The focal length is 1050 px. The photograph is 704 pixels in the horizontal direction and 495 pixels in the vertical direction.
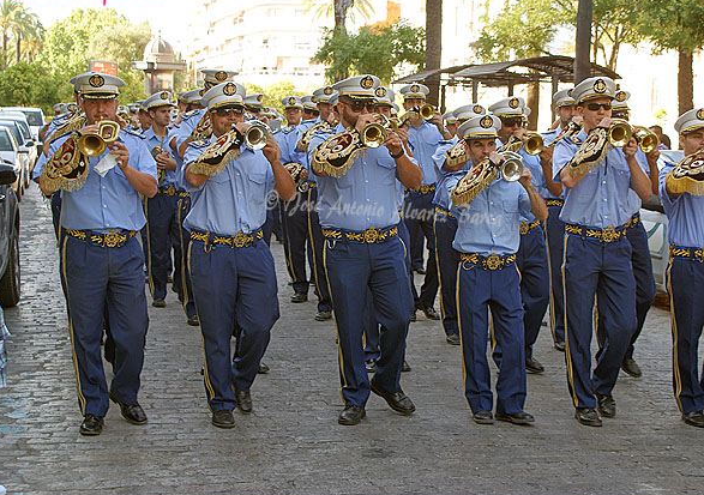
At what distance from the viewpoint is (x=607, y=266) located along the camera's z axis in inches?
266

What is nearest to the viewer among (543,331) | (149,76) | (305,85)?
(543,331)

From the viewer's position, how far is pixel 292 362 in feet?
27.8

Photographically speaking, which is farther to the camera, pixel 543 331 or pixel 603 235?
pixel 543 331

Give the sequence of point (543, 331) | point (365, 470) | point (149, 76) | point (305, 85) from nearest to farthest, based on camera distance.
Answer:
point (365, 470), point (543, 331), point (149, 76), point (305, 85)

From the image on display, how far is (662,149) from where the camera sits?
1410cm

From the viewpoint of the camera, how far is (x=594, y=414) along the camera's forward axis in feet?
22.1

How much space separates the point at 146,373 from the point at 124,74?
38.7m

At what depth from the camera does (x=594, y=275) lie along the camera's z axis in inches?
266

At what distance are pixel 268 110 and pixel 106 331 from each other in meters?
3.43

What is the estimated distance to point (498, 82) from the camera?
819 inches

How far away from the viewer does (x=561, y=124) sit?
896cm

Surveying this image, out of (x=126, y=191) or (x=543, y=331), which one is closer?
(x=126, y=191)

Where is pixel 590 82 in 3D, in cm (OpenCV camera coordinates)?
(162, -112, 703)

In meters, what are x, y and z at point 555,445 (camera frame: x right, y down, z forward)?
(1.23, 1.19, 6.27)

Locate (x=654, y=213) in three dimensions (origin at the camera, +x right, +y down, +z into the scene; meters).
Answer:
(3.33, -0.37, 11.43)

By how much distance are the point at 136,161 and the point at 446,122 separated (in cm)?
540

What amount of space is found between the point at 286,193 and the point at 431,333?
3.43 meters

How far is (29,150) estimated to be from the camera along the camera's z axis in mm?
22745

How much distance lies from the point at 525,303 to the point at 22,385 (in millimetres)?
3784

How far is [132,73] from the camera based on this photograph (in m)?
50.1

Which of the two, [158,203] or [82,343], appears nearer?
[82,343]

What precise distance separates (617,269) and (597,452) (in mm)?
1267
